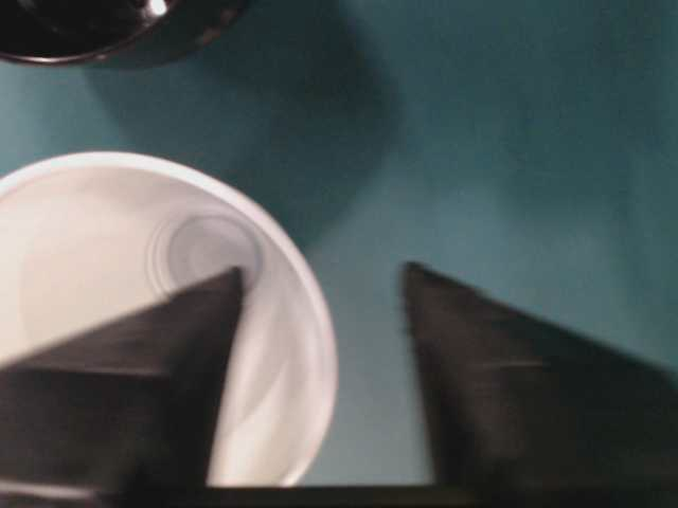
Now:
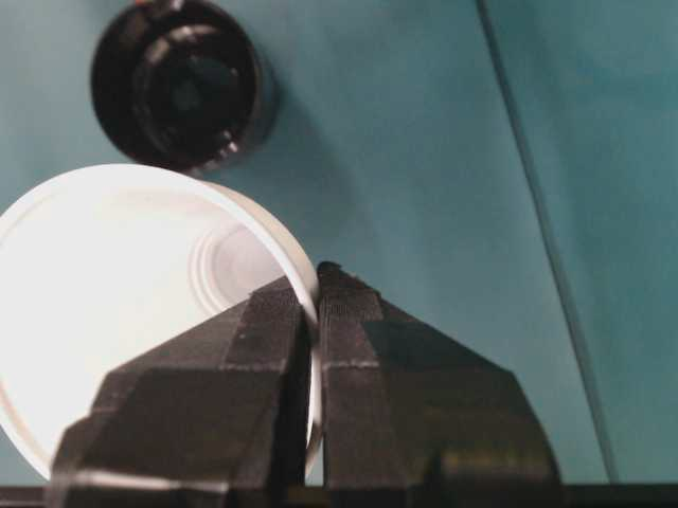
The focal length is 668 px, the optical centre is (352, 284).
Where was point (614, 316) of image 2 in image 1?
out of view
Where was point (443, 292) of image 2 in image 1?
[534, 283]
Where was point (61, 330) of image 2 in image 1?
out of view
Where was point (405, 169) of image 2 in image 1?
[487, 61]
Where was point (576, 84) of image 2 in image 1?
out of view
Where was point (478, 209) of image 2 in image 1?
[610, 140]
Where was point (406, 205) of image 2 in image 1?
[483, 128]
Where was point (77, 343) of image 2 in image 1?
out of view
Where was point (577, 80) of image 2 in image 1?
out of view
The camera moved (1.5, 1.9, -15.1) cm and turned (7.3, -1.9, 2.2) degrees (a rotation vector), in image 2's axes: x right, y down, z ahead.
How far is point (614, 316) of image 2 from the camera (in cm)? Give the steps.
In image 1: out of view, so can't triangulate
Depth by eye ≈ 35.0 cm
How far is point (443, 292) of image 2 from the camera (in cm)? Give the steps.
In image 1: (534, 283)
Lens distortion: small
Without the rotation = (534, 283) rotated by (-7.3, 1.9, -2.2) degrees = (561, 361)
Parallax in x = 561 - 443 = 118 px
Pixels from centre = 561 - 352 = 209 px
Depth = (focal length * move right - pixels from centre * move ahead) / parallax = (668 * 1.5 - 209 * (-15.1)) / 118 = (1002 - (-3155.9)) / 118 = 4157.9 / 118 = 35.2 cm
